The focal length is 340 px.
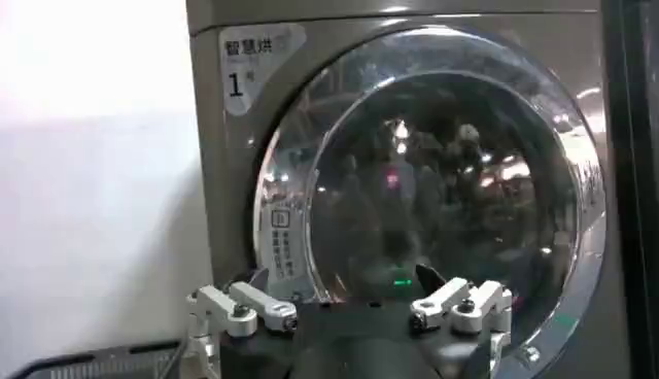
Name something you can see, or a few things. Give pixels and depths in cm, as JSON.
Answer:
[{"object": "door", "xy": [443, 175], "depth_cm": 52.7}]

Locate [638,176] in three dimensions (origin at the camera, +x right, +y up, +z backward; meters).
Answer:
(0.524, 0.029, -0.574)

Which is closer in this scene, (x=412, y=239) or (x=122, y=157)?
(x=412, y=239)

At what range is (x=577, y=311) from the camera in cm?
51.2

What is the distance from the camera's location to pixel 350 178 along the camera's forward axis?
49.6 cm

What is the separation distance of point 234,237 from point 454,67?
0.393m

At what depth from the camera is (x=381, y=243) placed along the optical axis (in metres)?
0.510

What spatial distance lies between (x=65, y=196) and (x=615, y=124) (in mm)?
1480

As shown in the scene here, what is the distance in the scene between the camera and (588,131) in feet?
1.728

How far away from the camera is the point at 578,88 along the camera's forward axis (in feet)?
1.768

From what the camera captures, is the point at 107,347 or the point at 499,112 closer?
the point at 499,112

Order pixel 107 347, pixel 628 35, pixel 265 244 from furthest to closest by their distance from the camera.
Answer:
pixel 107 347, pixel 628 35, pixel 265 244

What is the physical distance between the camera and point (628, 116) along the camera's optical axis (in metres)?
0.579

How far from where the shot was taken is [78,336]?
3.603 feet

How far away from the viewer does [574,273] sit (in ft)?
1.683

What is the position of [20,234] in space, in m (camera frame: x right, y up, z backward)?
(-1.013, -0.132, -1.102)

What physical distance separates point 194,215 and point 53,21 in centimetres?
80.6

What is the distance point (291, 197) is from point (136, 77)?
1.019m
